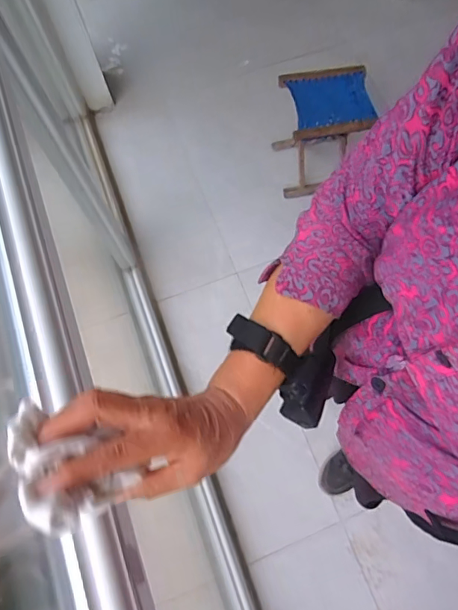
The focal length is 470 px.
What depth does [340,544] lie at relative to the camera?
1331 millimetres

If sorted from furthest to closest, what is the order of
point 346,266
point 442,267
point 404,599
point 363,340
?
point 404,599 > point 363,340 > point 346,266 > point 442,267

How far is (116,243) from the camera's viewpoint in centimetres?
154.5

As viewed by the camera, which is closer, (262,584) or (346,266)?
(346,266)

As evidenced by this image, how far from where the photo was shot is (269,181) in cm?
173.0

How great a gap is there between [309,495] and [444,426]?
44.53 inches

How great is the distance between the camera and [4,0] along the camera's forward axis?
4.183 feet

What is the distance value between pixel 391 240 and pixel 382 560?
1245 mm

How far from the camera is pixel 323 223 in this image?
412mm

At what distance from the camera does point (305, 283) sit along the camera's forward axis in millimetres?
406

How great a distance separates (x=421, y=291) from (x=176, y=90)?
1826 mm

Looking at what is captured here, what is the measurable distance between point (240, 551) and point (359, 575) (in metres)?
0.33

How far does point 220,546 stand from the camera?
1.34 metres

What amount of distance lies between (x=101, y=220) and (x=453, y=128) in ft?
4.48

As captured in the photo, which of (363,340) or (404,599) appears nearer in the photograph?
(363,340)

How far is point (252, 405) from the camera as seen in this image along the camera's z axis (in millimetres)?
399

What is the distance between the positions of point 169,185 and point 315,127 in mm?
594

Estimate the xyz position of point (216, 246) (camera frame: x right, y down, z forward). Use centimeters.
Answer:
(-4.3, -21.1, 165.1)

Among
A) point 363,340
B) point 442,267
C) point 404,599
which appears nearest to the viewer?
point 442,267

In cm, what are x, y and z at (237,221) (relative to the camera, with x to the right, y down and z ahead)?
(3.5, -30.7, 169.3)

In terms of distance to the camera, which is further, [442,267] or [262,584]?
[262,584]

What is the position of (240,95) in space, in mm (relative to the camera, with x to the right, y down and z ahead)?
(48, -863, 1888)

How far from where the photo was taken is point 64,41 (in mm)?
1556
